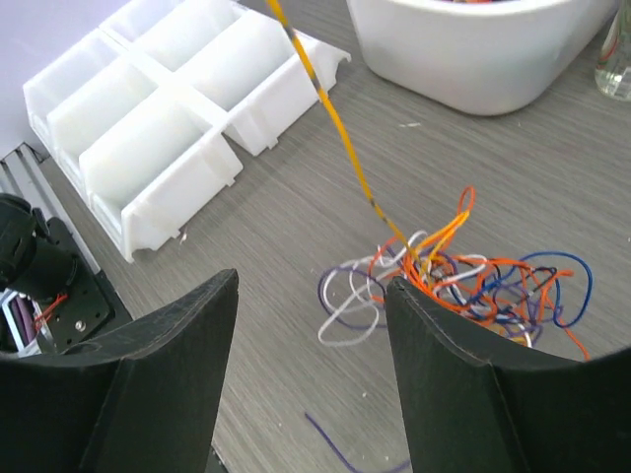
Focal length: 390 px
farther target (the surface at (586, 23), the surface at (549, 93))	the surface at (549, 93)
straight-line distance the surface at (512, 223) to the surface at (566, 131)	117 mm
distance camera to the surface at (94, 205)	460 mm
